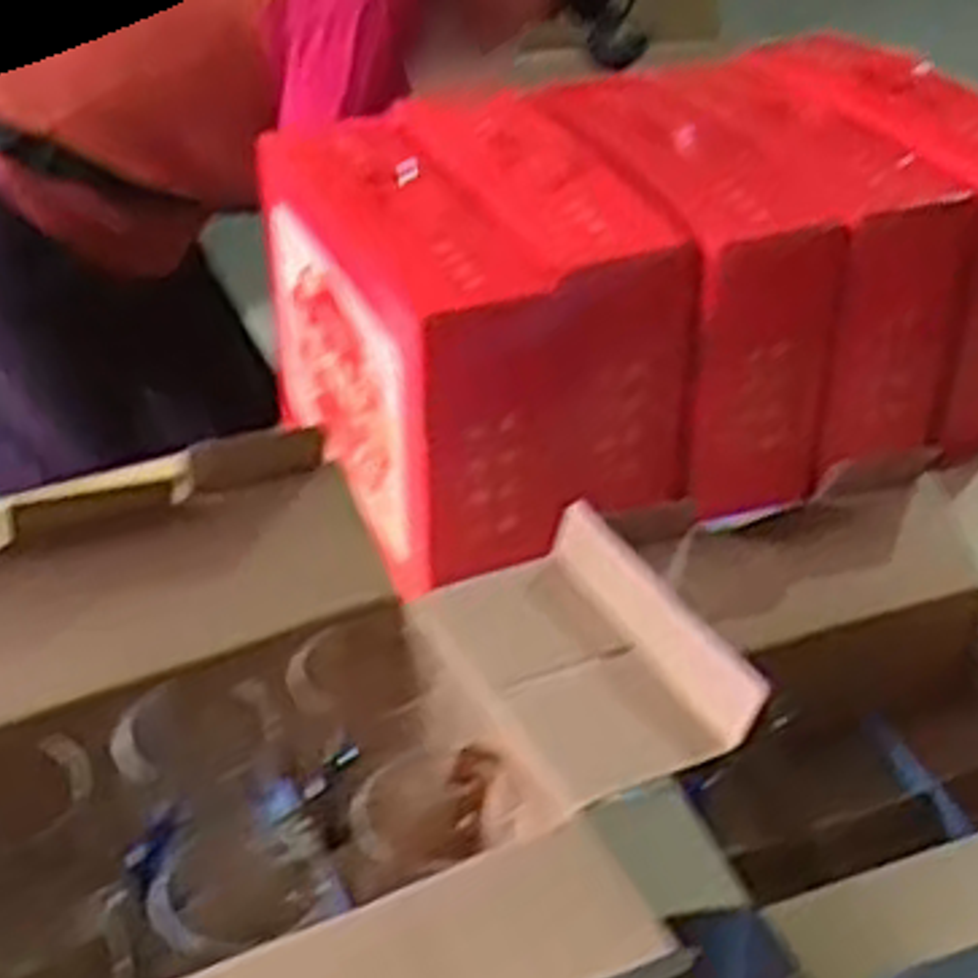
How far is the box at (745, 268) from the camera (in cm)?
136.9
